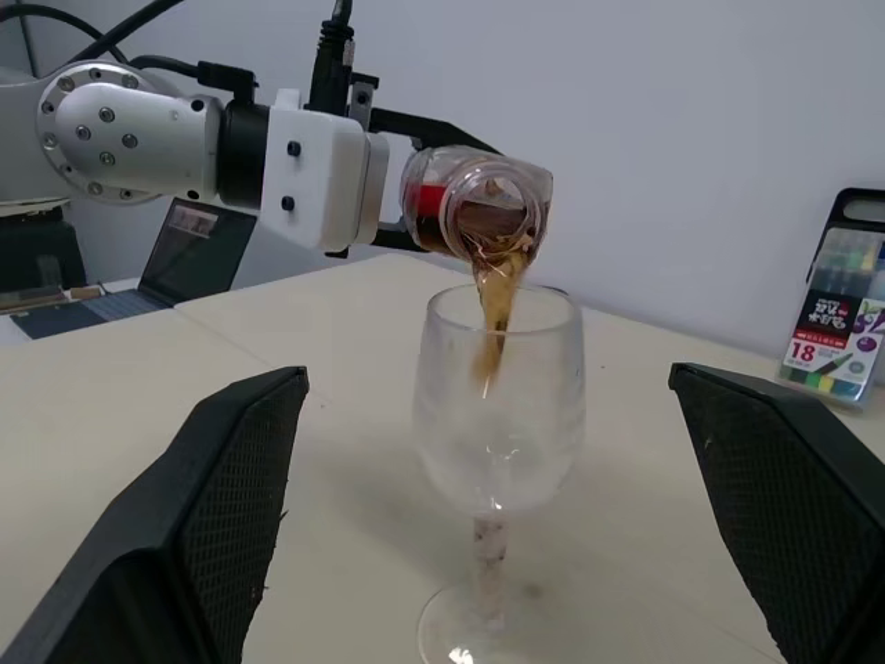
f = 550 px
Q: Could you estimate how far the bottle at pixel [470, 205] is from the camera?
[A] 21.4 cm
[B] 8.3 cm
[C] 13.3 cm
[D] 34.4 cm
A: A
Q: Could you estimate how far the drink at pixel [490, 298] is from the camera?
[A] 10.5 cm
[B] 15.0 cm
[C] 21.5 cm
A: C
Q: To grasp the bottle at pixel [470, 205], what opening width is needed?
[A] 2.2 cm
[B] 4.4 cm
[C] 1.1 cm
[D] 0.6 cm
A: B
Q: I'd like the real length of the bottle at pixel [470, 205], please.
[A] 3.8 cm
[B] 6.3 cm
A: B
Q: The bottle at pixel [470, 205] from the drink at pixel [490, 298], distance?
[A] 3.7 cm
[B] 5.8 cm
[C] 2.4 cm
A: A
